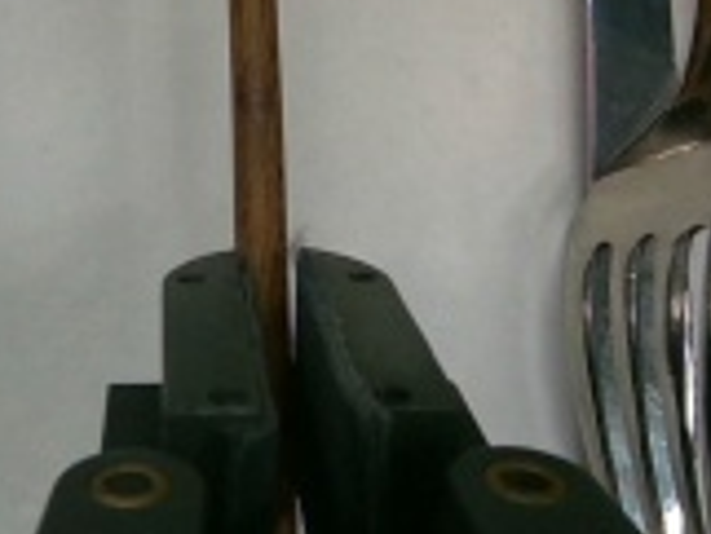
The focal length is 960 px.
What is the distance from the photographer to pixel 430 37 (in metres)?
0.147

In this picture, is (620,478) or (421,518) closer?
(421,518)

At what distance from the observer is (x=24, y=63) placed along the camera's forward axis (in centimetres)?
12.9

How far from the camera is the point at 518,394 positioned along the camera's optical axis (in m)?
0.138

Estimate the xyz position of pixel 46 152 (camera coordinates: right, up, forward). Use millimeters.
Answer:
(-43, 16, 127)

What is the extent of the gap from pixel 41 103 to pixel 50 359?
1.42 inches

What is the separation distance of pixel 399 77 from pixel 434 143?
0.44 inches

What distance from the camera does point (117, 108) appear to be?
13.1 cm

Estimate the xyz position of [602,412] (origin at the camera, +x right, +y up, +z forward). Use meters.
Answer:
(0.032, -0.020, 0.136)

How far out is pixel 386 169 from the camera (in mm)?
140

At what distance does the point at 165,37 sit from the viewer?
0.136 meters

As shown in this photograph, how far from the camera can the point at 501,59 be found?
0.149 metres

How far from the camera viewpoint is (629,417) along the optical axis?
133mm

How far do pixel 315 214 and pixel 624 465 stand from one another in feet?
0.173

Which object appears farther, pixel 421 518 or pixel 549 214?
pixel 549 214

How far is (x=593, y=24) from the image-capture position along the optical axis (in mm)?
149

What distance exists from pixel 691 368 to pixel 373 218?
0.045 meters

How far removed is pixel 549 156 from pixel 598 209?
11 millimetres

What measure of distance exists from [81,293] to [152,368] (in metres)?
0.014

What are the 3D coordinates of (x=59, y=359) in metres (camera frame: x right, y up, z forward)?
(-0.039, -0.012, 0.122)
